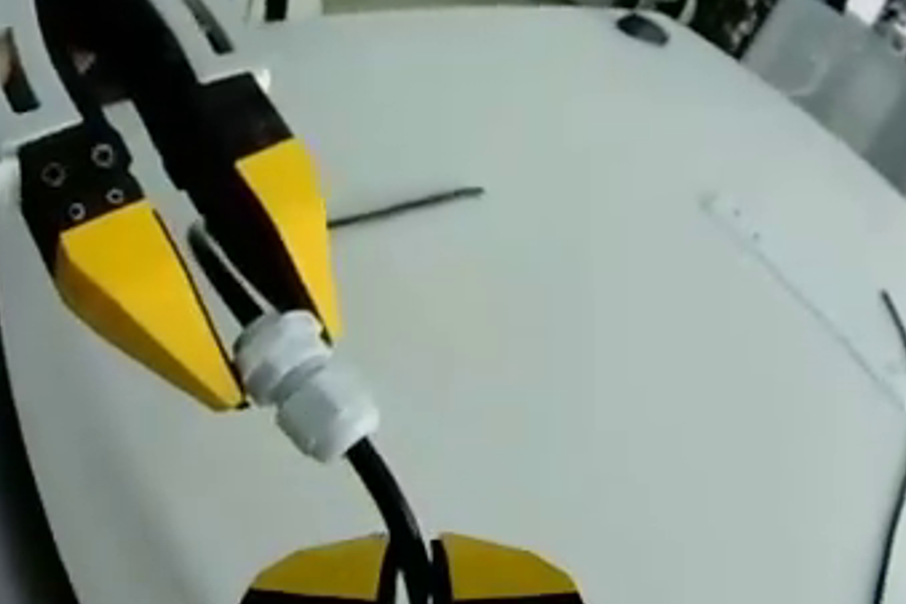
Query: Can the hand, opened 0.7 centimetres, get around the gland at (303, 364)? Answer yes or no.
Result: No.
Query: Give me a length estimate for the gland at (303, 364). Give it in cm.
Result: 3.3
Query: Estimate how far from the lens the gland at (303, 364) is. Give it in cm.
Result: 11.4
